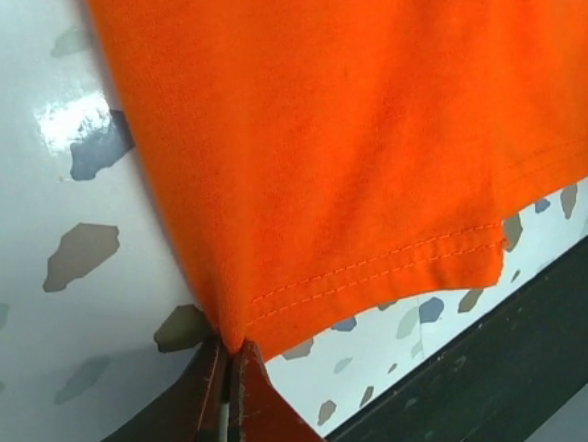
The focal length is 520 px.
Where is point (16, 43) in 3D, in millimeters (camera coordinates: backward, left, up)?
(-96, 52, 33)

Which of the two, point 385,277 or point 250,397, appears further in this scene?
point 385,277

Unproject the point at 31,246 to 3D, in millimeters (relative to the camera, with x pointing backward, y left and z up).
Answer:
(-108, 57, -6)

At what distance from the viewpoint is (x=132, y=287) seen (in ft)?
0.413

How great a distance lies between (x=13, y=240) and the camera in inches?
4.16

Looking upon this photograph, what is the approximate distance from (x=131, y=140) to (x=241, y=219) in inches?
1.26

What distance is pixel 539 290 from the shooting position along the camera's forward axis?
25.2cm

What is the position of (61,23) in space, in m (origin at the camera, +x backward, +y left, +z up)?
(-0.099, 0.045, 0.038)

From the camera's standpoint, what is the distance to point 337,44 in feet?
0.440

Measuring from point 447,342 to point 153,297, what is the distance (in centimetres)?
14.0

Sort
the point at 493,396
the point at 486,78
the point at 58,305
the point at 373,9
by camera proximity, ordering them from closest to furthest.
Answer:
1. the point at 58,305
2. the point at 373,9
3. the point at 486,78
4. the point at 493,396

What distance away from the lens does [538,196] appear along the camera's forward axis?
0.690ft

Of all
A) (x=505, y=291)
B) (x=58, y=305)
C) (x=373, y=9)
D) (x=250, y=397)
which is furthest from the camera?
(x=505, y=291)

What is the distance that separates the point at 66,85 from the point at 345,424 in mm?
159

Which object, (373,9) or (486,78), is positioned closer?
(373,9)

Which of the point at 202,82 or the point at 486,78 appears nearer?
the point at 202,82

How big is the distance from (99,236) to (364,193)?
7.5 cm

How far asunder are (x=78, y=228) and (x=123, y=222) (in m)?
0.010

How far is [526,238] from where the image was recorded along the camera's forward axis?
0.230m

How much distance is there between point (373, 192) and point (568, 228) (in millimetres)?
144

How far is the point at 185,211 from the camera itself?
0.397 ft

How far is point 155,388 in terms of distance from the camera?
0.139m

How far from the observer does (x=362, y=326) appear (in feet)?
0.606
